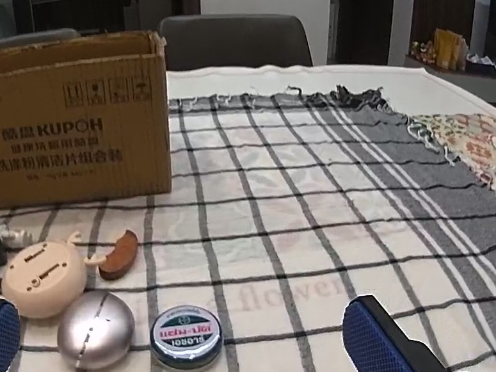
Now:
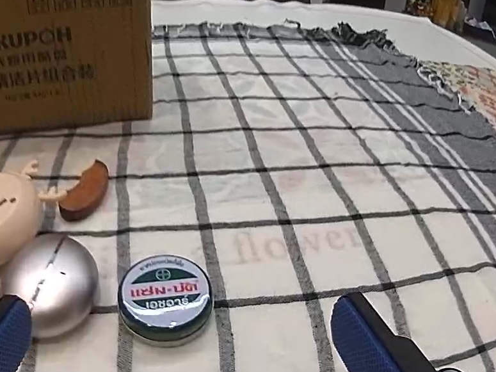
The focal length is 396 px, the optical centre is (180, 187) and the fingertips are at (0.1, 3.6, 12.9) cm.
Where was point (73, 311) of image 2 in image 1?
[116, 349]
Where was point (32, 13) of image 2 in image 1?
[69, 107]
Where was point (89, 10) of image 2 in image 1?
[117, 104]
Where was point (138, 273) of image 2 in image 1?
[165, 319]
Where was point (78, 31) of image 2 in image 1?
[108, 122]
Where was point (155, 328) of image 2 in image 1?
[179, 360]
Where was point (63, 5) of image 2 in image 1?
[95, 100]
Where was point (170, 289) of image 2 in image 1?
[190, 330]
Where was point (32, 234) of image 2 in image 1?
[80, 291]
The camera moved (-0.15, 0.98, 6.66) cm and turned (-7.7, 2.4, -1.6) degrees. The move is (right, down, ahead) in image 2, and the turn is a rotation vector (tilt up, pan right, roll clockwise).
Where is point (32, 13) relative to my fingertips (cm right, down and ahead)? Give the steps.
In image 1: (69, 107)
Lens distortion: too large to triangulate
Depth by eye ≈ 26.6 cm
Right of the camera ≈ -11.3 cm
Down from the camera ≈ -13.3 cm
From the fingertips = (right, down, depth) - fingertips = (-11.3, -13.3, 26.6) - (0.1, 3.6, 12.9) = (-11.4, -16.9, 13.7) cm
Between the fingers? no
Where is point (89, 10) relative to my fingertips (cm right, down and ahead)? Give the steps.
In image 1: (117, 104)
Lens distortion: too large to triangulate
Depth by eye ≈ 27.3 cm
Right of the camera ≈ -6.9 cm
Down from the camera ≈ -13.4 cm
From the fingertips = (right, down, depth) - fingertips = (-6.9, -13.4, 27.3) - (0.1, 3.6, 12.9) = (-7.0, -17.0, 14.4) cm
Between the fingers? no
